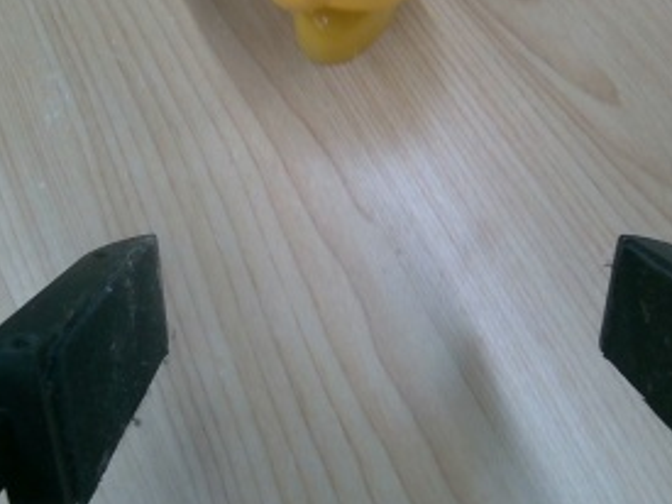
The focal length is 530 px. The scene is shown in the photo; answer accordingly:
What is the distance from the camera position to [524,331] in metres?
0.16

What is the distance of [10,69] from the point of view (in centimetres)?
20.0

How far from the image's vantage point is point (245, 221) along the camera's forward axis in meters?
0.18

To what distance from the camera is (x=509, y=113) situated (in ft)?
0.59

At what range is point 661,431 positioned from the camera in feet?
0.50

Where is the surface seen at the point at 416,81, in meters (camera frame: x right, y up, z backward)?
(0.029, 0.061, -0.187)

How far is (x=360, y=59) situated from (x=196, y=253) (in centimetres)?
9.0

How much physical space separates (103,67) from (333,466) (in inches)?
6.43

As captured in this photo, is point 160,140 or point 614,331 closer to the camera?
point 614,331

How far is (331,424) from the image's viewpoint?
0.523ft

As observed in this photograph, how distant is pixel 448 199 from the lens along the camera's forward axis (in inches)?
6.87

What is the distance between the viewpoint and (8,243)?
182 mm

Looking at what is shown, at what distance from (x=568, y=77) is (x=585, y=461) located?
125mm

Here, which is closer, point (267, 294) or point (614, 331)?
point (614, 331)

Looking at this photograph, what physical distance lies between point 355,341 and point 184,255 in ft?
0.21

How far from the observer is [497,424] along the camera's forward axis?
0.511 feet

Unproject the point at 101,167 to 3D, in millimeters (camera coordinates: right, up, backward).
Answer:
(-83, 30, -187)

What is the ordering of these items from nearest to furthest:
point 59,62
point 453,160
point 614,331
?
point 614,331
point 453,160
point 59,62

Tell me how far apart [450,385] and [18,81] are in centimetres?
19.1

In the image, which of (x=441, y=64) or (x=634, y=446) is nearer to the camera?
(x=634, y=446)

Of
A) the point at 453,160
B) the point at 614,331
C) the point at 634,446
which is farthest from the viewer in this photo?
the point at 453,160

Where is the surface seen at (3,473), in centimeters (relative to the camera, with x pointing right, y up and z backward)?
(-4.1, -2.7, -6.7)
